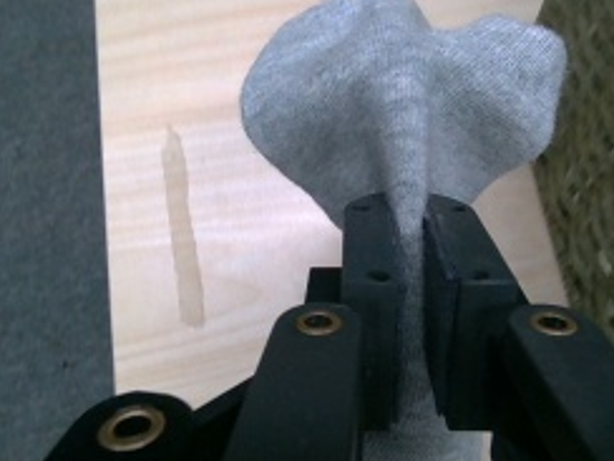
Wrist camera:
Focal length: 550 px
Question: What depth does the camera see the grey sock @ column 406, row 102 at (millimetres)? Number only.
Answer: 108

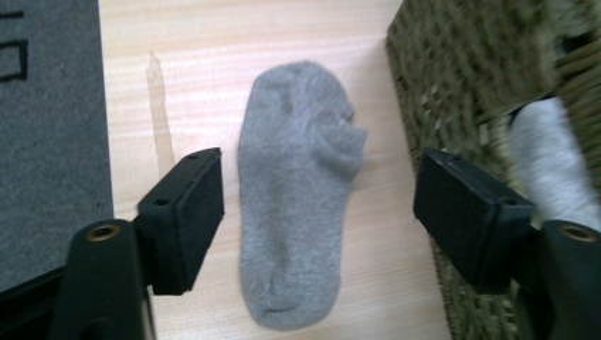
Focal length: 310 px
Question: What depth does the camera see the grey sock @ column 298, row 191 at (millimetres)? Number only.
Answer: 167

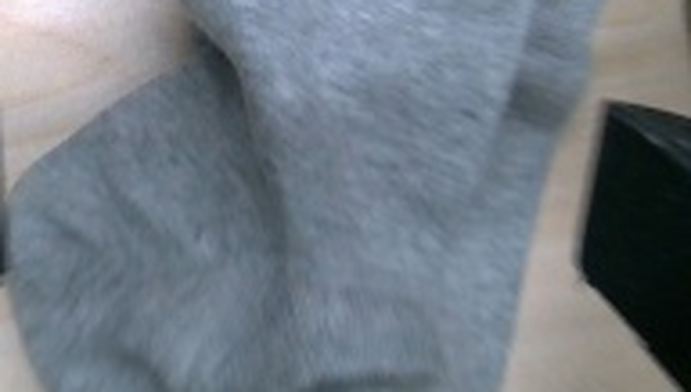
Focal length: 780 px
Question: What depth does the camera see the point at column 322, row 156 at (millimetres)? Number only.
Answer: 140

